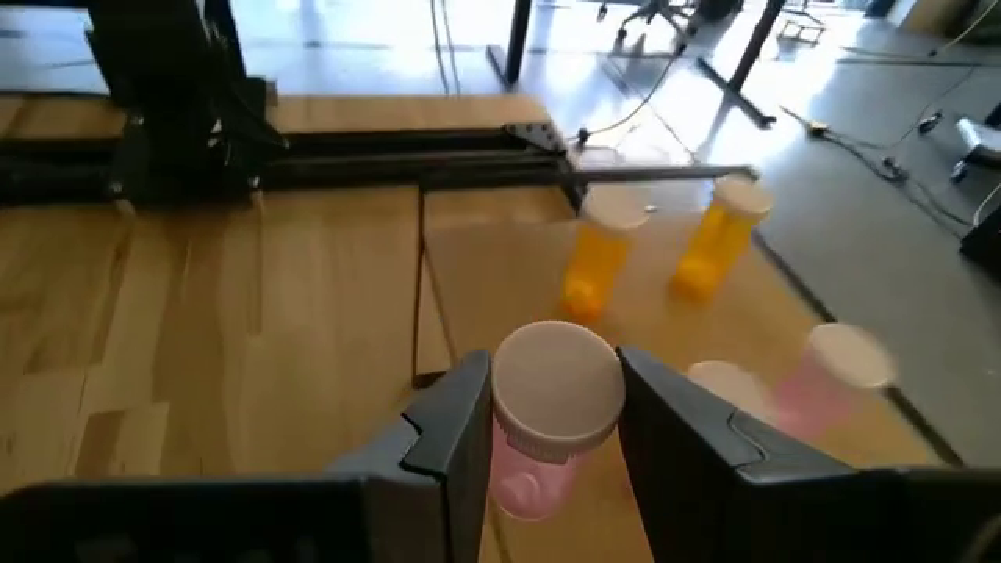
the pink bottle located at 846,368 real width ... 26 millimeters
more remote of the pink bottle located at 846,368 and the cap located at 557,383 ... the pink bottle
the pink bottle located at 846,368 maximum length ... 44 millimeters
point-to-point distance the pink bottle located at 846,368–the cap located at 557,383 ... 124 millimeters
